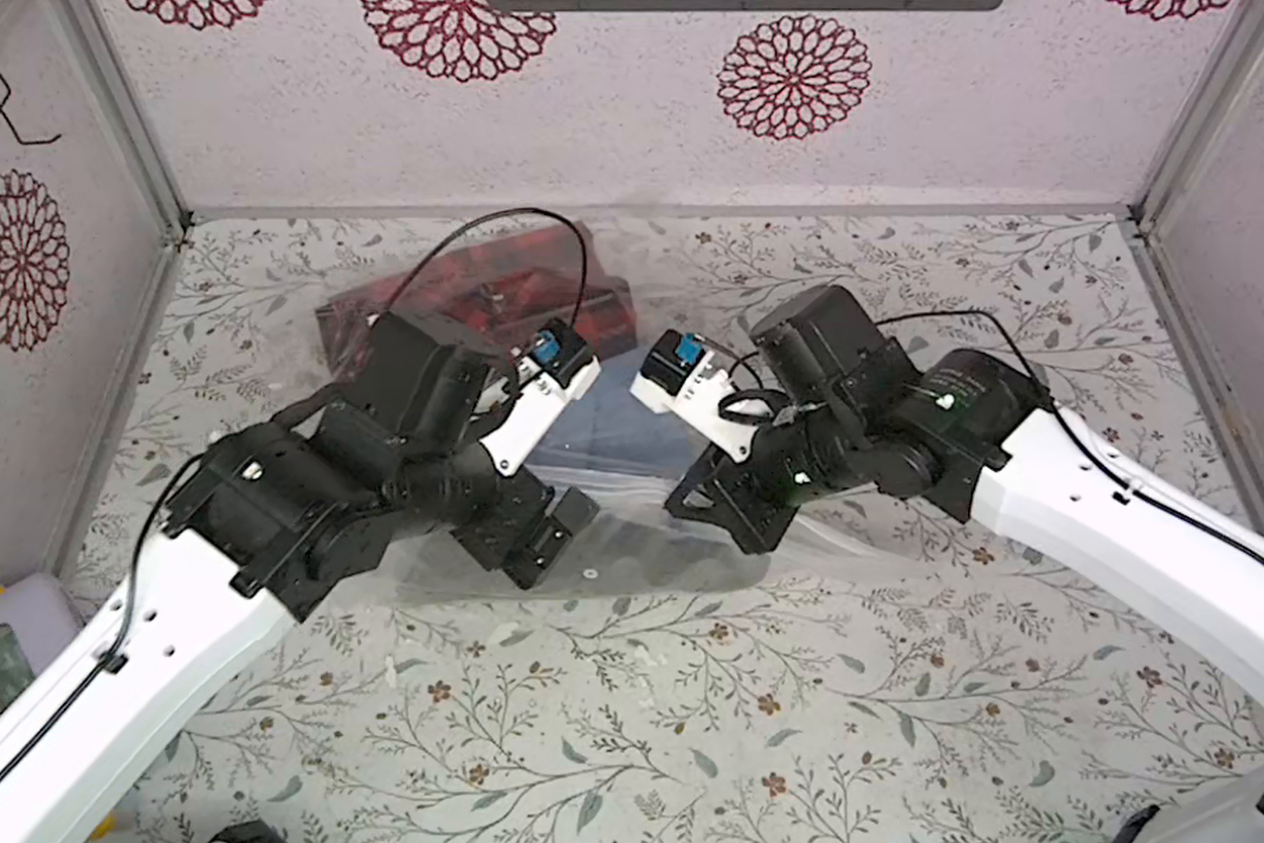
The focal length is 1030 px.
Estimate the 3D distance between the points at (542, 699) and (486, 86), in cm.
64.4
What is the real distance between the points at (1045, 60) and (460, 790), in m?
0.935
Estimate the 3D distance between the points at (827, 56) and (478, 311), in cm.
47.1
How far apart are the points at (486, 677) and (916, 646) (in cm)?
37.5
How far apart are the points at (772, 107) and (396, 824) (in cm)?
81.4
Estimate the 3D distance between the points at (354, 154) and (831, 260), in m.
0.570
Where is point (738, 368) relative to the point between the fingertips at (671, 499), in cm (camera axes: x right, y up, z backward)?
3.9, 10.1, 8.6
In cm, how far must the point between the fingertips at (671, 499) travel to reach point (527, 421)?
18.4
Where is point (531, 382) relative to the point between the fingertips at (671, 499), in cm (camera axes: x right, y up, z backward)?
-9.0, 9.6, 15.1
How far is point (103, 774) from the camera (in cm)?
42.7
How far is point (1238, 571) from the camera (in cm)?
46.6
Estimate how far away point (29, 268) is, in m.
0.994
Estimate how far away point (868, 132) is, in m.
1.202
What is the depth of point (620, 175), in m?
1.247
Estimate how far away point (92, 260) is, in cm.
110.2
